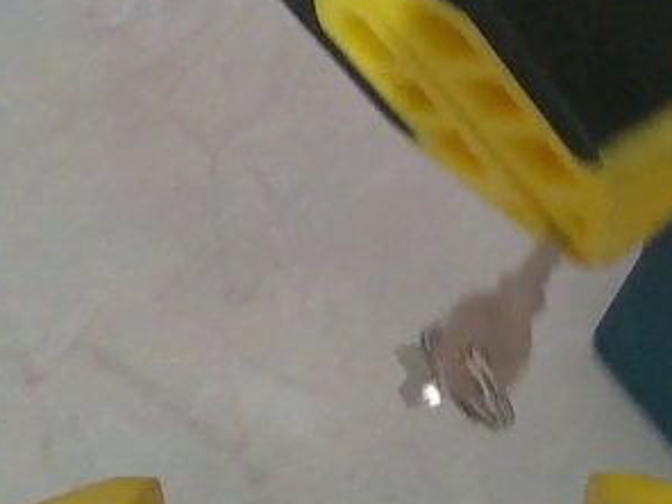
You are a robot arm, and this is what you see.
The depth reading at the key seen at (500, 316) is 0.135 m.
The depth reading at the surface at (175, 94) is 0.351 m.
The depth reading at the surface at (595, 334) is 0.296 m.
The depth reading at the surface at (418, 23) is 0.111 m.
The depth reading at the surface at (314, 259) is 0.314 m.
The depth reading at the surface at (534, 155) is 0.123 m.
